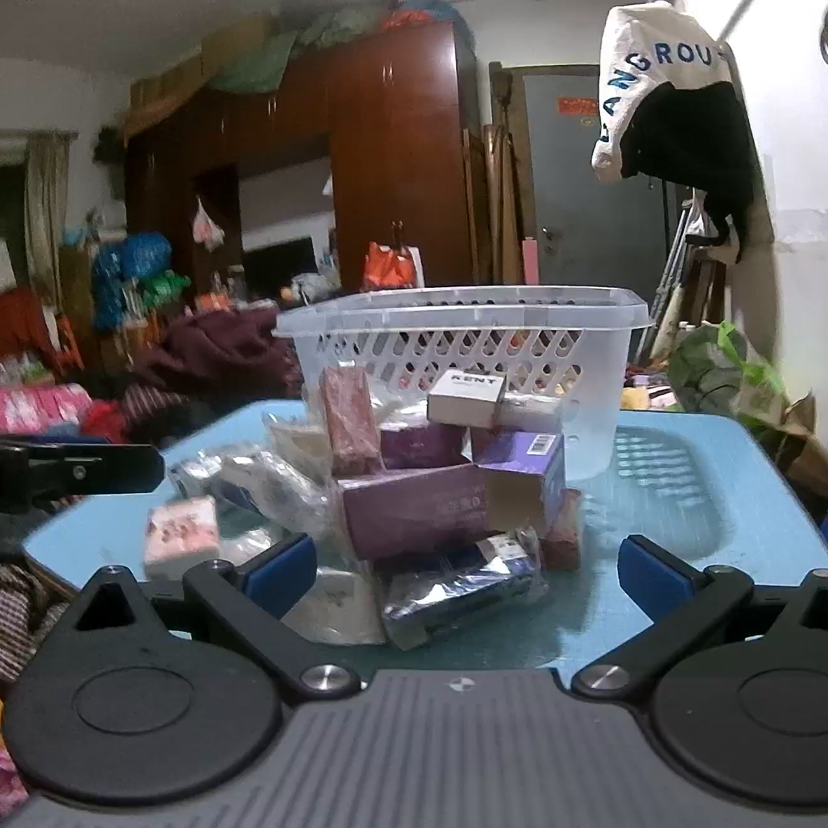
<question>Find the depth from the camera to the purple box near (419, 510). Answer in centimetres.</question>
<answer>It's about 21.4 centimetres away.</answer>
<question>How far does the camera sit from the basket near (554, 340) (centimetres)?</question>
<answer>30.3 centimetres from the camera.</answer>
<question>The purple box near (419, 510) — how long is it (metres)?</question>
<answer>Probably 0.067 metres.</answer>
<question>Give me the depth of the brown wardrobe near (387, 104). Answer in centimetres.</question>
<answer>Approximately 220.8 centimetres.</answer>
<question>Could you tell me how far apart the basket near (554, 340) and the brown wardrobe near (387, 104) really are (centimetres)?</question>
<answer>Looks like 264.9 centimetres.</answer>
